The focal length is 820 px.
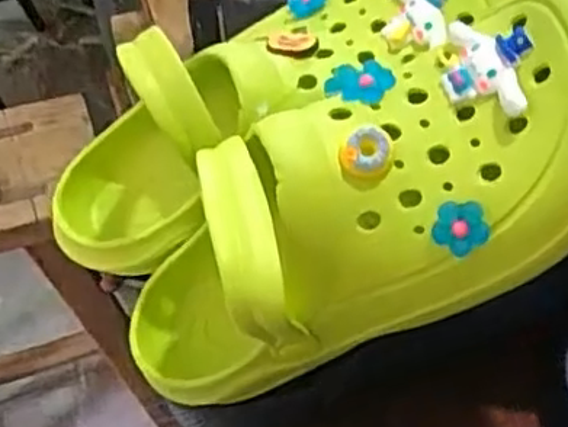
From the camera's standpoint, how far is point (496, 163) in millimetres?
344

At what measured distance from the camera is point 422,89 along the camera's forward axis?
36.5cm

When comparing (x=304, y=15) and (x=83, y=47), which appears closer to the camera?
(x=304, y=15)

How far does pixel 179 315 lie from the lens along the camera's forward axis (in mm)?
481

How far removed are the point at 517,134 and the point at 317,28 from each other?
151 mm

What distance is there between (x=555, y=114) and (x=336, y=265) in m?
0.115

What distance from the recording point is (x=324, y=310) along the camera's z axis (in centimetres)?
37.6

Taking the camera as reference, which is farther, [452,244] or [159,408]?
[159,408]

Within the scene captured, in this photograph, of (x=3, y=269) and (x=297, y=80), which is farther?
(x=3, y=269)

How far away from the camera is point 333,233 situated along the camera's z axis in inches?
14.12

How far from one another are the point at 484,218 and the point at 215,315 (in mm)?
190

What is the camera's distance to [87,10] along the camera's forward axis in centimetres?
187.3

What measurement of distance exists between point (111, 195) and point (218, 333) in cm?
12.6

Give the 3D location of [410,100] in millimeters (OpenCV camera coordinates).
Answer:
(58, -51, 367)

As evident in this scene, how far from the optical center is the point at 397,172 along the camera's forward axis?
0.355 metres

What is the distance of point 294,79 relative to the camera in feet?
1.387

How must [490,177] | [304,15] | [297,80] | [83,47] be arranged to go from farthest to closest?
[83,47], [304,15], [297,80], [490,177]

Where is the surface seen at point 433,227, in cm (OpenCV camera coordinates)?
(6.5, 0.6, 35.0)

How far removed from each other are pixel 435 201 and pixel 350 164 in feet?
0.132

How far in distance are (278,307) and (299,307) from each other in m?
0.037

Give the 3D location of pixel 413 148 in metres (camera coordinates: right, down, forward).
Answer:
(0.057, -0.029, 0.357)

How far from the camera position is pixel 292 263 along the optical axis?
36.6 centimetres

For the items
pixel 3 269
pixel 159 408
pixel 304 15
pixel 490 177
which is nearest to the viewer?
pixel 490 177
